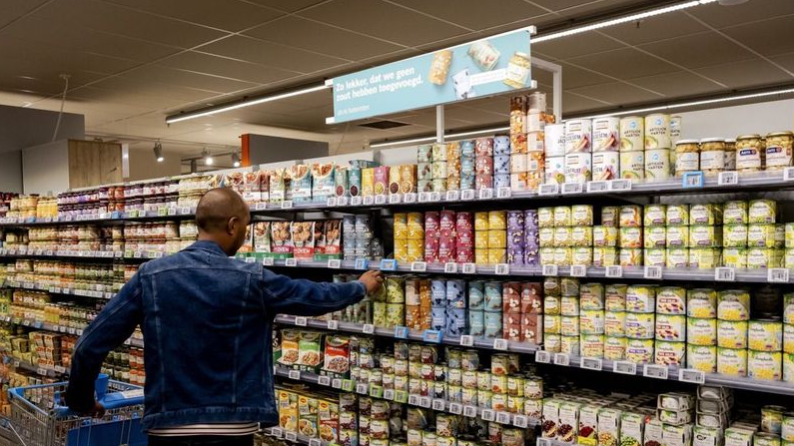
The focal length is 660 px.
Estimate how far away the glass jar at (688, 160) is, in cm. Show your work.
Edges: (680, 140), (680, 175)
Actual size ≈ 14.1 cm
Size in pixels = 175 − 140 = 35 px
Distance = focal length × actual size ÷ size in pixels = 660 × 14.1 ÷ 35 = 265.9 cm
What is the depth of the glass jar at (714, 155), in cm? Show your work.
Edges: (712, 138), (712, 172)
Actual size ≈ 13.4 cm
Size in pixels = 172 − 138 = 34 px
Distance = focal length × actual size ÷ size in pixels = 660 × 13.4 ÷ 34 = 260.1 cm
